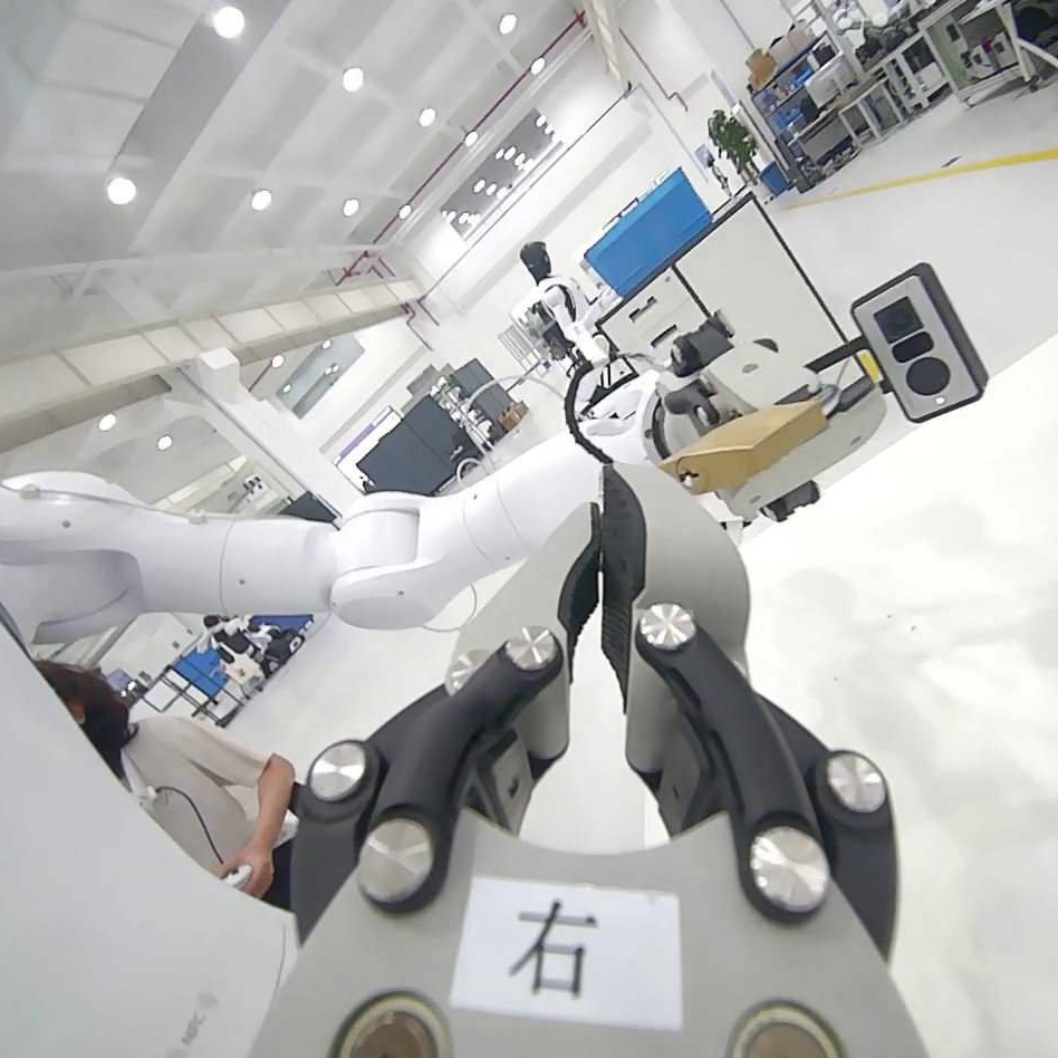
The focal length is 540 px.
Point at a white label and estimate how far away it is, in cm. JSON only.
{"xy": [544, 950], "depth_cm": 5.0}
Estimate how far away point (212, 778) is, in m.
1.160
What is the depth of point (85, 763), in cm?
33.5
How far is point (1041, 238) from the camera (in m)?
1.971
